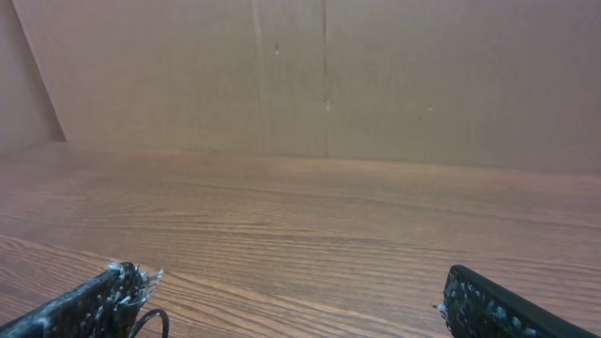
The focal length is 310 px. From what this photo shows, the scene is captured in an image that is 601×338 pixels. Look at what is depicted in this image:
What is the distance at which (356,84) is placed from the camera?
0.587 meters

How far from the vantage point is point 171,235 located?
0.445m

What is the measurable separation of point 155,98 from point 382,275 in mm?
680

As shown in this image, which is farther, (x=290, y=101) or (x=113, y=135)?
(x=113, y=135)

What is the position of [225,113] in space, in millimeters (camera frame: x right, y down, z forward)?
(-167, -127, 708)

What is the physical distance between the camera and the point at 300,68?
0.610 meters

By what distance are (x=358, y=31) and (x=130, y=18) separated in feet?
1.710

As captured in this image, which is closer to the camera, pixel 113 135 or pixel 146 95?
pixel 146 95

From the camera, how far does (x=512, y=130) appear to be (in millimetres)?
531

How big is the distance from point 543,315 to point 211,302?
323mm

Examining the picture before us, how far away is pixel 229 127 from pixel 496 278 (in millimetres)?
585

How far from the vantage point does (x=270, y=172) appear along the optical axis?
0.616 meters

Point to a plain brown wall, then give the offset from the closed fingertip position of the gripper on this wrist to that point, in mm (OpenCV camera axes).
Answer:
(377,76), offset (149, -206, 475)

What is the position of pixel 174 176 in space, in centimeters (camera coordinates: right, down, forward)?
(-25.7, 1.9, 63.3)

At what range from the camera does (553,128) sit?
0.509m

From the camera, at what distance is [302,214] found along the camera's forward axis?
1.545 ft

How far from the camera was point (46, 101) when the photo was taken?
35.37 inches

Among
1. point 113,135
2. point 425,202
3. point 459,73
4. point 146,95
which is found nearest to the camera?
point 425,202
